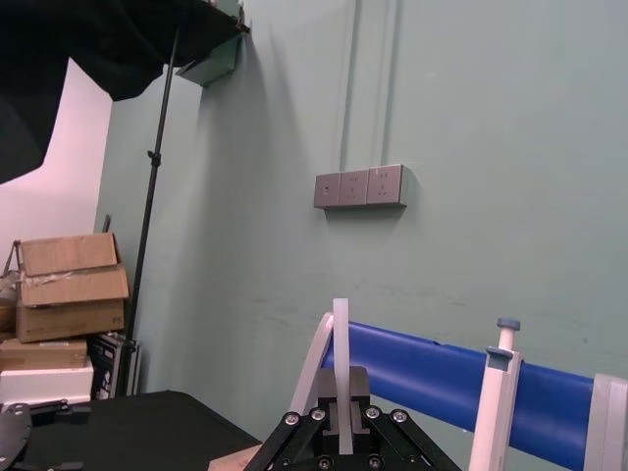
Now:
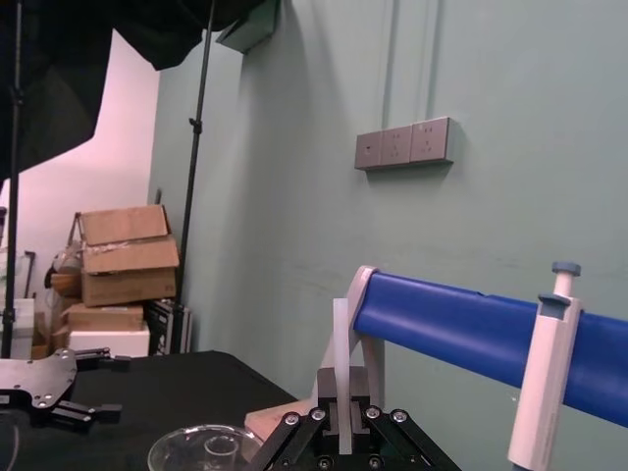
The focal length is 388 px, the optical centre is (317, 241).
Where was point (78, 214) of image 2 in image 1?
[16, 242]
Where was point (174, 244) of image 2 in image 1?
[124, 274]
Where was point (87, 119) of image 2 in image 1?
[36, 147]
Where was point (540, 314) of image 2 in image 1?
[488, 366]
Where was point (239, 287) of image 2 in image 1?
[194, 320]
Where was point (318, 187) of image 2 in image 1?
[277, 223]
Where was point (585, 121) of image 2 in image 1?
[519, 176]
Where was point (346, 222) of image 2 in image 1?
[305, 258]
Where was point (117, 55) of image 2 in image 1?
[67, 77]
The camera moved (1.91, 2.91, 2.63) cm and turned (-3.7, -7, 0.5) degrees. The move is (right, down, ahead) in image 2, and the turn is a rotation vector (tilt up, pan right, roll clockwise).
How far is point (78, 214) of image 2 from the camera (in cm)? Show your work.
In image 1: (16, 242)
Lens distortion: small
With the camera's turn undone = (16, 242) rotated by (3.7, 7, -0.5) degrees = (85, 220)
Disparity in x = 85 - 78 = 7 px, too small to triangulate
Estimated depth: about 174.8 cm
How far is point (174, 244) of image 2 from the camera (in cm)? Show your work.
In image 1: (124, 274)
Lens distortion: small
With the camera's turn undone = (124, 274) rotated by (3.7, 7, -0.5) degrees = (181, 249)
Disparity in x = 181 - 174 = 7 px, too small to triangulate
Estimated depth: about 189.3 cm
